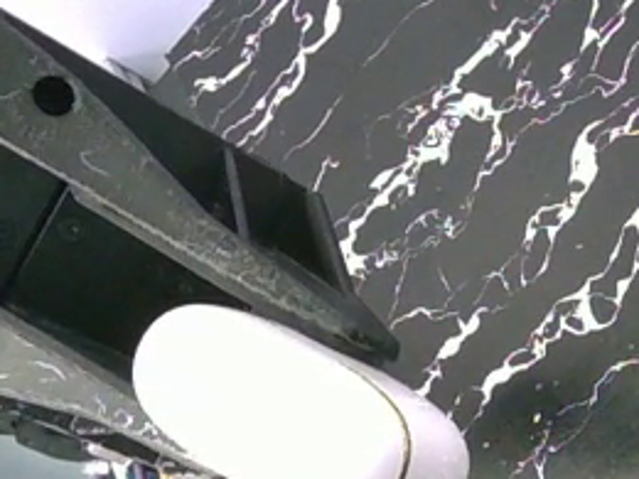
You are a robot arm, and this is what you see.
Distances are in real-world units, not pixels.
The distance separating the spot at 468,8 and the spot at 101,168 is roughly 405 mm.
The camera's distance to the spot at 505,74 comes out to 523 mm.
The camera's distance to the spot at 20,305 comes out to 222 mm.
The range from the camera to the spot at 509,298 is 474 mm.
